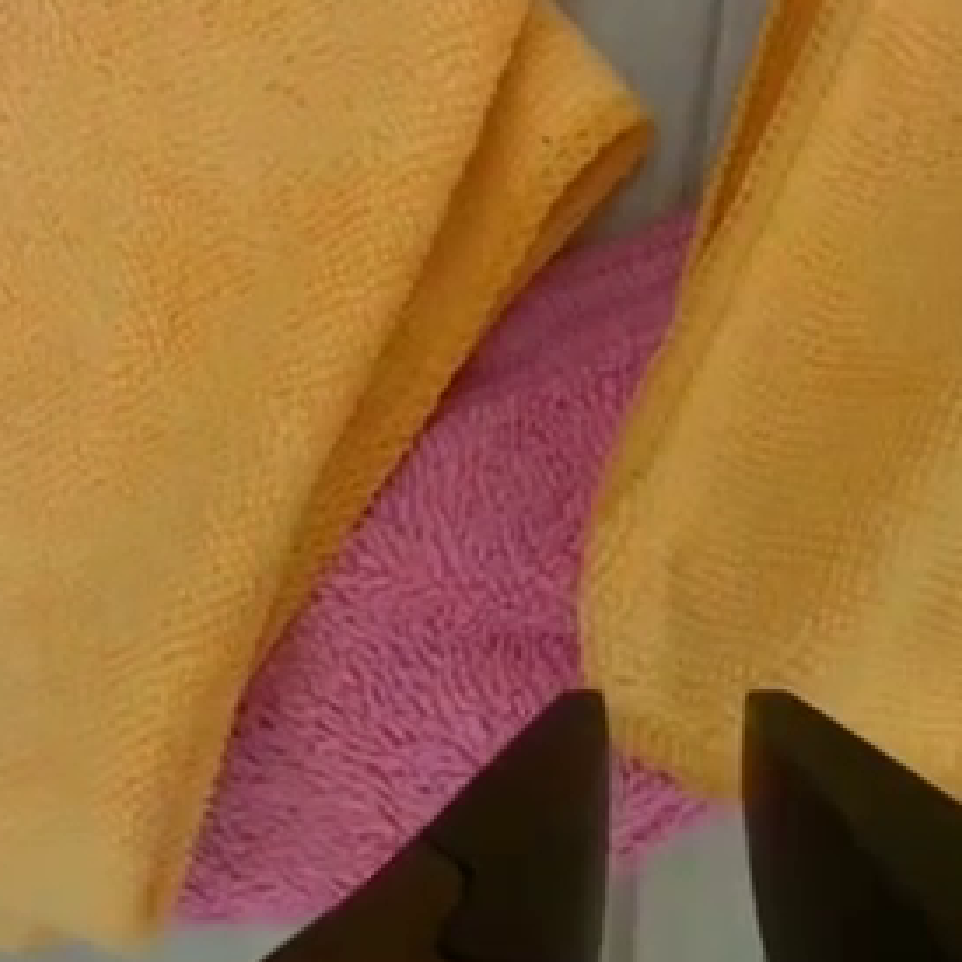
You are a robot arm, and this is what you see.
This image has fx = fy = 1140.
Lengthwise, the pink towel near (470, 603) comes in at around 4 in.
